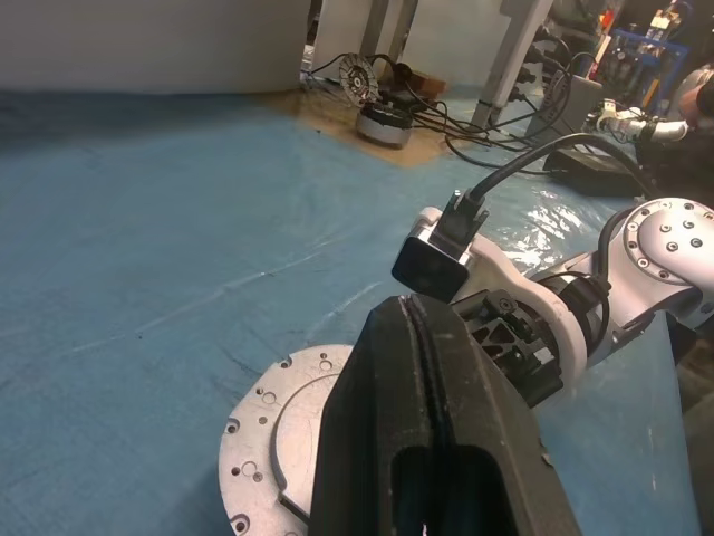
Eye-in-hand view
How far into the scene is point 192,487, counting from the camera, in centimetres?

~18.7 cm

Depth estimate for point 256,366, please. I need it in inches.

~9.9 in

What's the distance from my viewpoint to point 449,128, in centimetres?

~88.8 cm

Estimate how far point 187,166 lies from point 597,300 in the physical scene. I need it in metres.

~0.393 m

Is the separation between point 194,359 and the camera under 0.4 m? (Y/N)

Y

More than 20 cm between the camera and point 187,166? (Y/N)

Y

